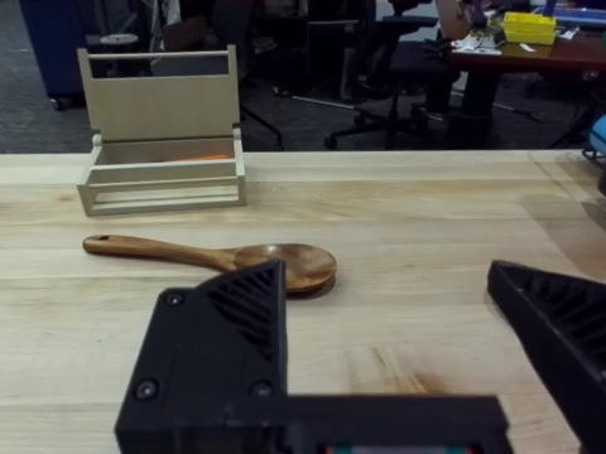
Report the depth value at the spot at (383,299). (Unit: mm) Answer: About 410 mm
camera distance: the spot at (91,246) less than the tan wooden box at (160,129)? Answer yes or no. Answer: Yes
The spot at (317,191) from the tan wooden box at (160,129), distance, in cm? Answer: About 22 cm
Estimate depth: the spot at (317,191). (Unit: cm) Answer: About 55 cm
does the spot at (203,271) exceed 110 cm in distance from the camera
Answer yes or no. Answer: No
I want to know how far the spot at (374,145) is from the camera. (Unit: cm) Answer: About 262 cm
